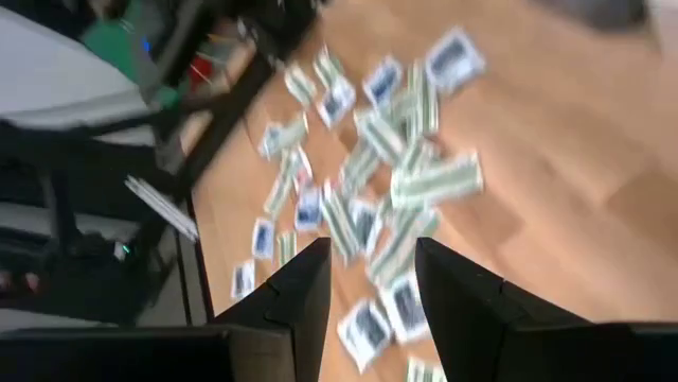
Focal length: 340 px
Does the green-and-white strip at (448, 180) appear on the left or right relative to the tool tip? right
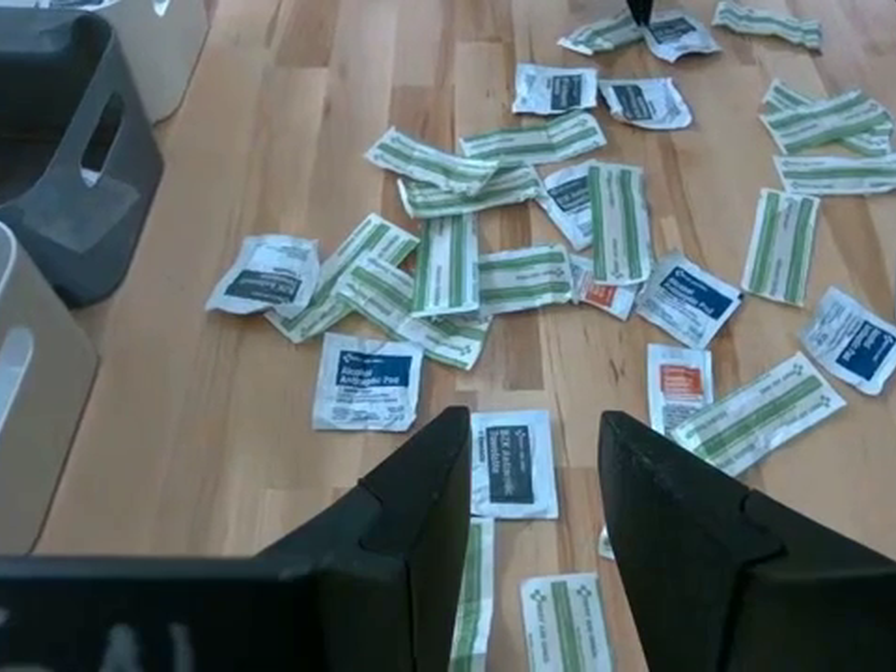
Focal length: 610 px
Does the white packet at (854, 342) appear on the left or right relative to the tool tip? right
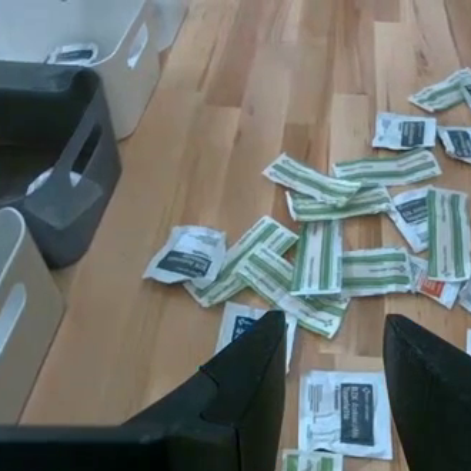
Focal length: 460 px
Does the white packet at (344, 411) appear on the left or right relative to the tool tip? right
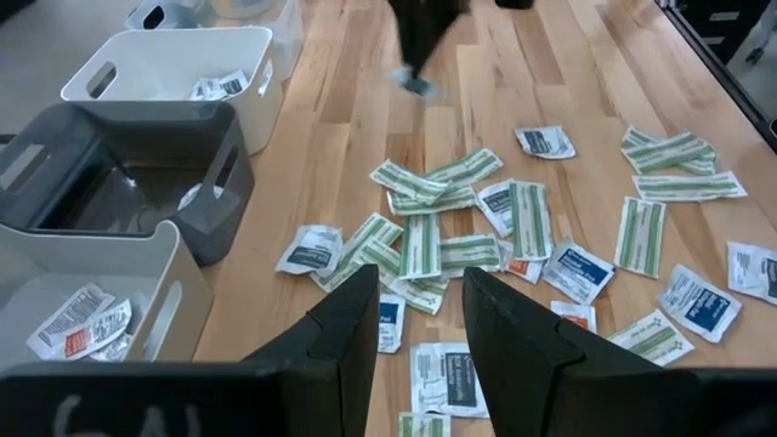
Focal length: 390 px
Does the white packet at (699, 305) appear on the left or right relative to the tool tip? right
